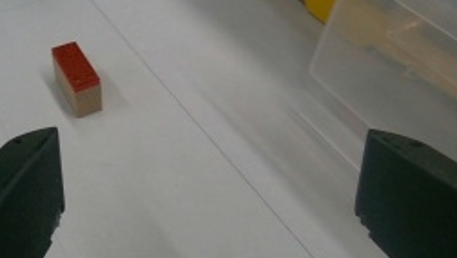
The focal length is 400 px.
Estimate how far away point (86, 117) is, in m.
0.22
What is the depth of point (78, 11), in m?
0.28
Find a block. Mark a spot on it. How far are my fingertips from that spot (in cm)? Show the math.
Where the fingertips would meet: at (204, 155), depth ≈ 11.2 cm
Block: at (77, 75), depth ≈ 20.5 cm
Ahead = object depth - fingertip depth = 20.5 - 11.2 = 9.3 cm
Right of the fingertips ≈ -5.9 cm
Down from the fingertips ≈ -3.6 cm
Straight-line distance = √(ahead² + right² + down²) = √(9.3² + (-5.9)² + (-3.6)²) = 11.6 cm
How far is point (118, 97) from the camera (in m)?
0.23
